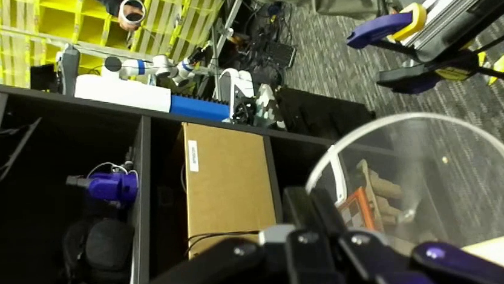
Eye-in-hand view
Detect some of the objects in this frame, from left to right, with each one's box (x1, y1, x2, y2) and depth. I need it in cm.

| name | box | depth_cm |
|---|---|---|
| purple plastic device | [66, 172, 138, 204] | 129.5 |
| brown cardboard box | [183, 123, 276, 258] | 134.3 |
| blue and yellow clamp | [347, 4, 427, 49] | 46.0 |

